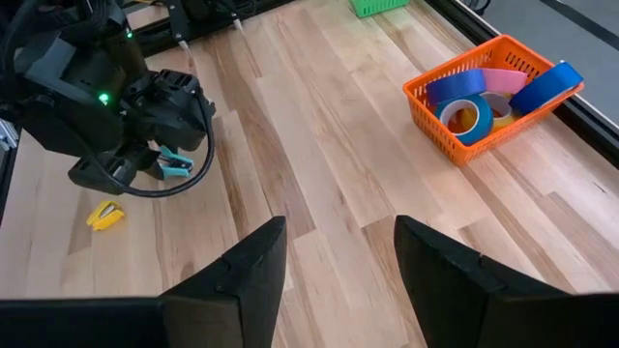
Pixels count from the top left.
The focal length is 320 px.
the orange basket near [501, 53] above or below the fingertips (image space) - Above
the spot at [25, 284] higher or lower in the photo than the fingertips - Lower
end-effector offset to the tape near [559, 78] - Right by 22.6 centimeters, up by 3.7 centimeters and forward by 21.9 centimeters
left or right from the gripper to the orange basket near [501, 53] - Right
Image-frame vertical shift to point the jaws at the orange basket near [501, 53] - Up
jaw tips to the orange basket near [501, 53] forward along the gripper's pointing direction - 32.1 centimeters
